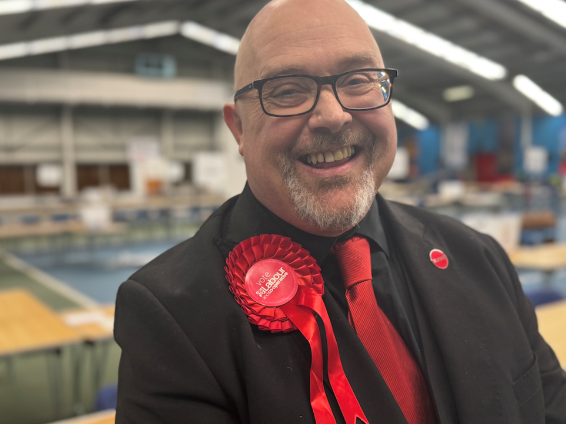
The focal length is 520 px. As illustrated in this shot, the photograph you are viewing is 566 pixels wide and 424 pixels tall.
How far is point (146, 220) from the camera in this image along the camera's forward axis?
1238cm

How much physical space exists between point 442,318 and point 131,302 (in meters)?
0.60

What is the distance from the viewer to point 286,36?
93cm

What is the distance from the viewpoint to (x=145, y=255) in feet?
35.7

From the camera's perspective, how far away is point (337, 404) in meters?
0.88

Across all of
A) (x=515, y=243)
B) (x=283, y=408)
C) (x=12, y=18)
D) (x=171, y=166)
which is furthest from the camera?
(x=171, y=166)

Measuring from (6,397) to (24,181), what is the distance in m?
17.5

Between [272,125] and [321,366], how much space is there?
0.43 m

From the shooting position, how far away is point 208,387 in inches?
33.7

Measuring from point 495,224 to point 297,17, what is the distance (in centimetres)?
444

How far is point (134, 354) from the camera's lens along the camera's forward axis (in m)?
0.87

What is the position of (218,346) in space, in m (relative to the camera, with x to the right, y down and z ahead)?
(-0.11, 0.23, 0.88)

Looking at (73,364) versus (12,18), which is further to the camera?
(12,18)

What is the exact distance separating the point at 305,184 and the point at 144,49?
71.8ft

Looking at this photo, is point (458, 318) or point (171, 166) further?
point (171, 166)

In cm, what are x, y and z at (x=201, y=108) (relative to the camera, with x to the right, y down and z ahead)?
(-342, -432, 2185)

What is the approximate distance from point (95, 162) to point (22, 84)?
12.8 ft

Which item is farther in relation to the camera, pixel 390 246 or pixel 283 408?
pixel 390 246

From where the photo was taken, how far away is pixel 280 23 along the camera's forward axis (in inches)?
37.1

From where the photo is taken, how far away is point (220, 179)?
10.9 meters

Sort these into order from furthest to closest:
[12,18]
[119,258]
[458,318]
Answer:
[12,18] → [119,258] → [458,318]

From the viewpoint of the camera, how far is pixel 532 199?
13.9m

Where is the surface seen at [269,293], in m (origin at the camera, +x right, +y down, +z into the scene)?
(-0.02, 0.14, 0.90)
